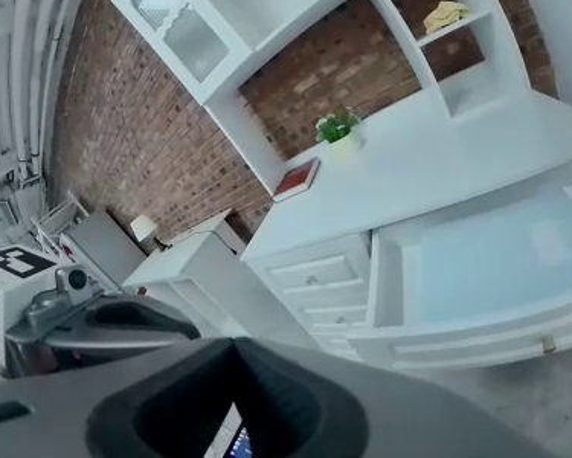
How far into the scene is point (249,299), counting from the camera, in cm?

roughly 143.7 centimeters

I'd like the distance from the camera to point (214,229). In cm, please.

roughly 136.4 centimeters

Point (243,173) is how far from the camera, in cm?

roughly 134.5 centimeters

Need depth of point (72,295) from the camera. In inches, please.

roughly 5.2 inches

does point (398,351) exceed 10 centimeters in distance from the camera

yes

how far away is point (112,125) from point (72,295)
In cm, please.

roughly 191.5 centimeters

